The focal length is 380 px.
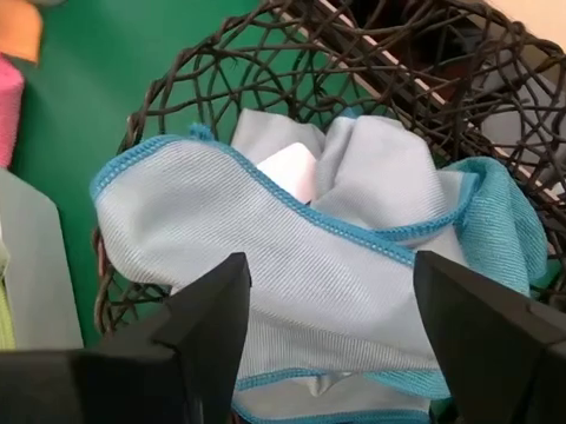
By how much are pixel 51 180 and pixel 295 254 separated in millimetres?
265

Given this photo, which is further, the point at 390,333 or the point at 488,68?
the point at 488,68

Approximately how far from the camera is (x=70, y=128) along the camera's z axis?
339 millimetres

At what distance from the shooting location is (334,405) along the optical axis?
0.222 m

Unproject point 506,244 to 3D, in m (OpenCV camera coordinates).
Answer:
(0.132, 0.019, 0.221)

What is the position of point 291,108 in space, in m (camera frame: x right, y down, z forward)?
(0.007, -0.082, 0.304)

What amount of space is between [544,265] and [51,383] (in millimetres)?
291

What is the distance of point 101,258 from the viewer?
0.671 feet

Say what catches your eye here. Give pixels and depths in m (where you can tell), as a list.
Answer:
- pale blue cloth [307, 246]: 0.164 m
- round black wire-mesh basket [484, 106]

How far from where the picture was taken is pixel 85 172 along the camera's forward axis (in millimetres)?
329

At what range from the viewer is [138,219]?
0.157 meters

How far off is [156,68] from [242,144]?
17.4cm

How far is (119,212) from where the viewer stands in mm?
156

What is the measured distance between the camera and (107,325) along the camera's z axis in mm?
206

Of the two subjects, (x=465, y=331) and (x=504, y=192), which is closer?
(x=465, y=331)

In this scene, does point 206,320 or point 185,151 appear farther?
point 185,151

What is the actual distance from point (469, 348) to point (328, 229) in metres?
0.094

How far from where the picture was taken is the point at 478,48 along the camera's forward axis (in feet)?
0.817
